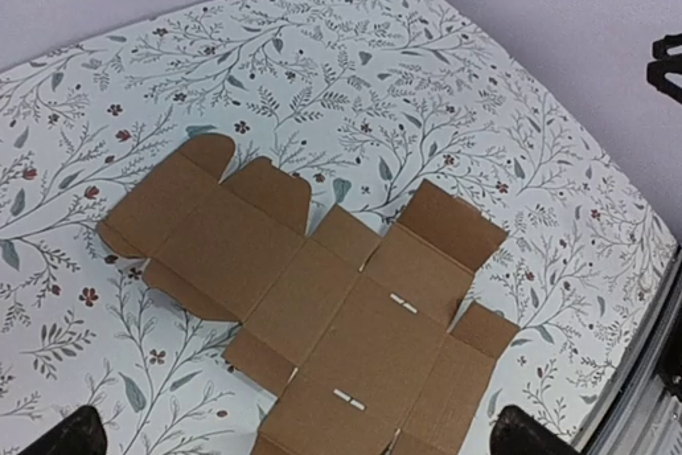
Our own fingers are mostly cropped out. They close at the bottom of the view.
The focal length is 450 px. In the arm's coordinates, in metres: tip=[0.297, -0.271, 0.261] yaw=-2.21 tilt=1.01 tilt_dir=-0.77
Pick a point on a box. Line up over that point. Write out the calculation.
Box: at (344, 310)
Going straight down, the gripper lands at: (228, 454)
Offset right in the picture ≈ 0.094 m
Offset up in the picture ≈ 0.127 m
Picture right, in the arm's axes = (cos(yaw), sin(yaw)) = (cos(-2.21), sin(-2.21)) = (-0.597, -0.803)
Picture up, in the arm's axes = (-sin(yaw), cos(yaw)) = (0.803, -0.597)
Move = offset right × picture right + offset up × picture up = 0.094 × (-0.597, -0.803) + 0.127 × (0.803, -0.597) = (0.046, -0.151) m
New position = tip + move = (0.297, -0.271) + (0.046, -0.151) = (0.343, -0.422) m
Distance to move = √(0.046² + (-0.151)²) = 0.158 m
Lined up before moving (within 0.02 m)? 0.158 ≥ 0.02, so no
